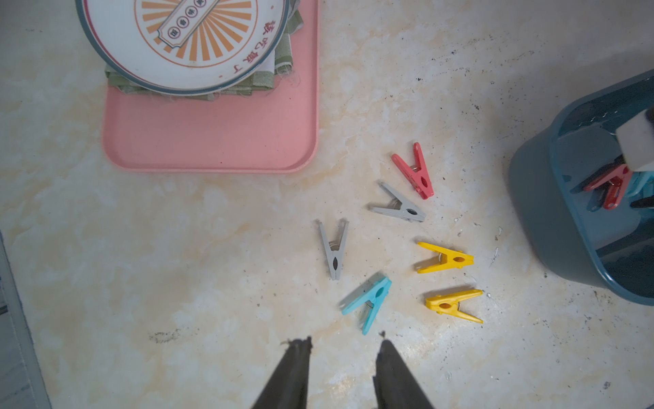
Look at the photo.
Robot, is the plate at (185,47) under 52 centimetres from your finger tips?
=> Yes
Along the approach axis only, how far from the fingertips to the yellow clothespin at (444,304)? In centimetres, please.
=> The axial distance from the jaws to the yellow clothespin at (444,304) is 10.4 centimetres.
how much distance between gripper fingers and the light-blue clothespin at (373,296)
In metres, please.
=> The gap between the jaw tips and the light-blue clothespin at (373,296) is about 0.133 metres.
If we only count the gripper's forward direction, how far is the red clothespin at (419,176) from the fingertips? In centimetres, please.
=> Along where the gripper points, the separation between its tips and the red clothespin at (419,176) is 16.3 centimetres.
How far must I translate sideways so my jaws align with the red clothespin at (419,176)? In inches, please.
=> The lateral move that lines the hand up with the red clothespin at (419,176) is 3.4 inches right.
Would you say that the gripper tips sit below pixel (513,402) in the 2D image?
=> No.
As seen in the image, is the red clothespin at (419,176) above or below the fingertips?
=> The red clothespin at (419,176) appears above the fingertips in the image.
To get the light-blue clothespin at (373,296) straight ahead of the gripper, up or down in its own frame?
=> To aim directly at the light-blue clothespin at (373,296), the end effector must shift, in its own frame, down.
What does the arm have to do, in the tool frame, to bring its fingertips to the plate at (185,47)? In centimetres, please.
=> The hand-frame displacement from the fingertips to the plate at (185,47) is 15.3 centimetres left, 12.6 centimetres up and 22.1 centimetres forward.
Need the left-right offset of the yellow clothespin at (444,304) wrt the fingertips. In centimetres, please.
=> The lateral move that lines the hand up with the yellow clothespin at (444,304) is 10.9 centimetres right.
